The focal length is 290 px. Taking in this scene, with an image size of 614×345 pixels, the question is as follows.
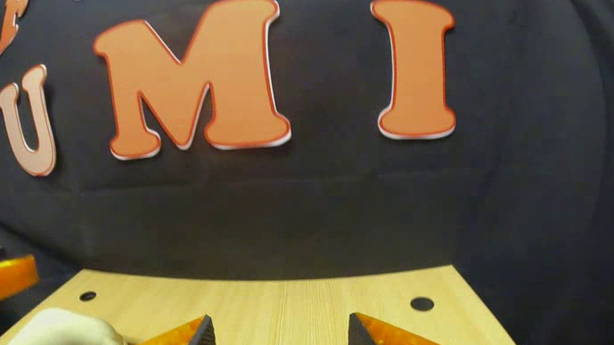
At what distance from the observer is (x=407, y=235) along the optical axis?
1.922 ft

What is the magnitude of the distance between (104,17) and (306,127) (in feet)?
1.571

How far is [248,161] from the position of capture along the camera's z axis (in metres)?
0.503

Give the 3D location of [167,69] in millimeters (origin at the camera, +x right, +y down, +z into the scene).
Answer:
(-235, -210, 427)

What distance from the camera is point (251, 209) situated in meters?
0.541

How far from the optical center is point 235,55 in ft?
1.416

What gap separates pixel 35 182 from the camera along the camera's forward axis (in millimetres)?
483

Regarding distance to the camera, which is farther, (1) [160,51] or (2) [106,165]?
(2) [106,165]

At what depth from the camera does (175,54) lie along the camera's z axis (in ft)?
1.375

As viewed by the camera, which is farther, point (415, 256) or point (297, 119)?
point (415, 256)

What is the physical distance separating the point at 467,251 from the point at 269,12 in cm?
72.8

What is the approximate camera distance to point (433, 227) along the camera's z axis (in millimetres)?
583

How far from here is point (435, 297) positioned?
526 millimetres

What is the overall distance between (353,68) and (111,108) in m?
0.454

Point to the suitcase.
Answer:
[53,341]

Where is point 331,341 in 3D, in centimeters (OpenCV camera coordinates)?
(5.4, 34.2, 43.1)

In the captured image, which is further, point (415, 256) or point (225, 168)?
point (415, 256)

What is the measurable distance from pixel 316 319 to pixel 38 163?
30.21 inches
